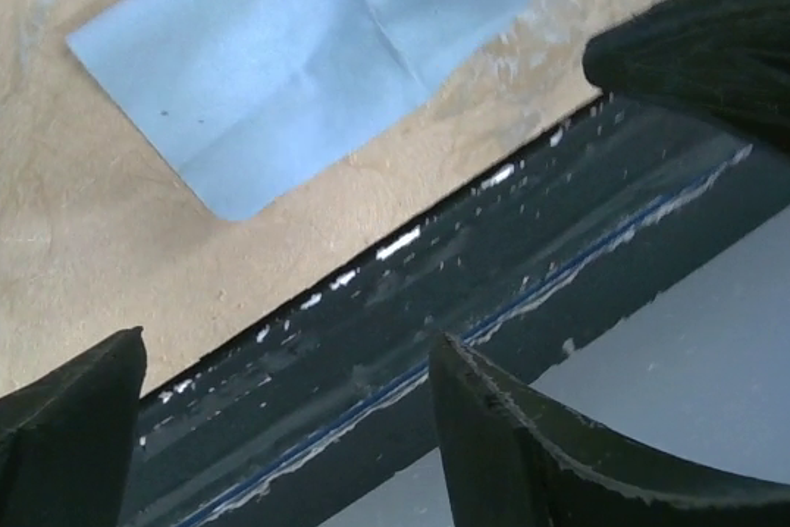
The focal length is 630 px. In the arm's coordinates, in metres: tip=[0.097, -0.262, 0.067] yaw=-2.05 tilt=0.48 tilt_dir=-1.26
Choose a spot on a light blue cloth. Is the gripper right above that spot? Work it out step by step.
Light blue cloth: pixel (298, 34)
Where the gripper would land: (225, 224)
Gap right in the picture ≈ 0.023 m
Gap up in the picture ≈ 0.057 m
Picture right, in the arm's axes = (cos(yaw), sin(yaw)) = (cos(-2.05), sin(-2.05)) = (-0.461, -0.887)
Picture up, in the arm's axes = (-sin(yaw), cos(yaw)) = (0.887, -0.461)
Move = gap right · picture right + gap up · picture up = 0.023 · (-0.461, -0.887) + 0.057 · (0.887, -0.461) = (0.040, -0.047) m
Goal = tip + move = (0.097, -0.262) + (0.040, -0.047) = (0.137, -0.309) m
Distance to move = √(0.040² + (-0.047)²) = 0.062 m
Lined up (within 0.02 m)? 0.062 ≥ 0.02, so no
